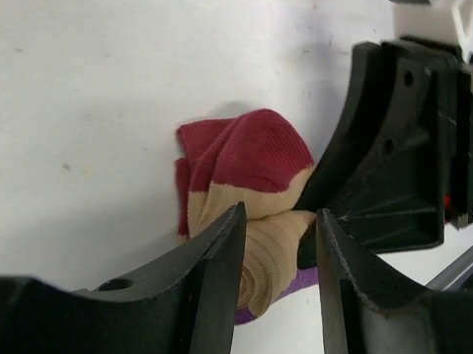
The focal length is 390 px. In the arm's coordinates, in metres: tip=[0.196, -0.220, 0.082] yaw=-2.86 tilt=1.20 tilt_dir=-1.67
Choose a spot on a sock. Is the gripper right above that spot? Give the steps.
Sock: pixel (250, 158)
Going straight down, the gripper lands at: (195, 219)
Error right in the picture: about 0.022 m
Error up in the picture: about 0.032 m
Picture right, in the arm's axes = (cos(yaw), sin(yaw)) = (cos(-2.86), sin(-2.86)) = (-0.961, -0.278)
Picture up, in the arm's axes = (-sin(yaw), cos(yaw)) = (0.278, -0.961)
Move = error right * picture right + error up * picture up = 0.022 * (-0.961, -0.278) + 0.032 * (0.278, -0.961) = (-0.012, -0.037) m
New position = tip + move = (0.196, -0.220) + (-0.012, -0.037) = (0.184, -0.257) m
Distance to move = sqrt((-0.012)^2 + (-0.037)^2) = 0.039 m
Lined up (within 0.02 m)? 0.039 >= 0.02, so no
